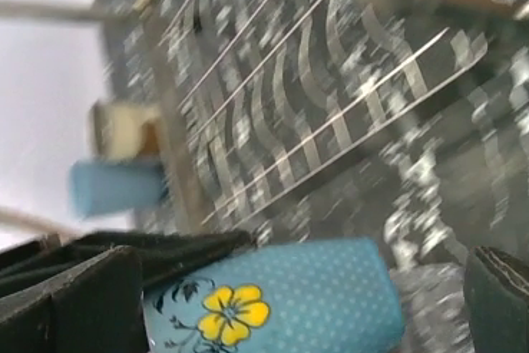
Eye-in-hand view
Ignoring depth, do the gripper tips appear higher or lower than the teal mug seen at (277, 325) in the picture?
Higher
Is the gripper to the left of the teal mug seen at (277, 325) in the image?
No
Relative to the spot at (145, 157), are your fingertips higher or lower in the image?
Lower
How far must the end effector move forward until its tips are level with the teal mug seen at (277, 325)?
22 mm
